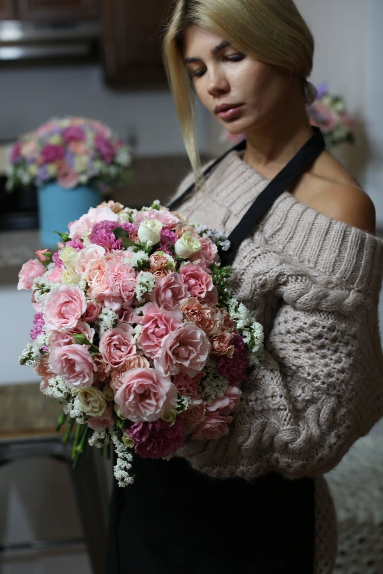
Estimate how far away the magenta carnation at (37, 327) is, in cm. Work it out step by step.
Opposite edges: (41, 312), (34, 339)
True size ≈ 3.8 cm
Size in pixels = √((41 − 34)² + (339 − 312)²) = 28 px
Focal length ≈ 580 px
Distance = focal length × true size / size in pixels = 580 × 3.8 / 28 = 78.7 cm
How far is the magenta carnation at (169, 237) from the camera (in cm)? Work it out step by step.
Opposite edges: (165, 227), (165, 244)
True size ≈ 2.5 cm
Size in pixels = 244 − 227 = 17 px
Distance = focal length × true size / size in pixels = 580 × 2.5 / 17 = 85.3 cm
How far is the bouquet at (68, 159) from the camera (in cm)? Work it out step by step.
Opposite edges: (10, 153), (131, 154)
True size ≈ 37.9 cm
Size in pixels = √((131 − 10)² + (154 − 153)²) = 121 px
Distance = focal length × true size / size in pixels = 580 × 37.9 / 121 = 181.7 cm
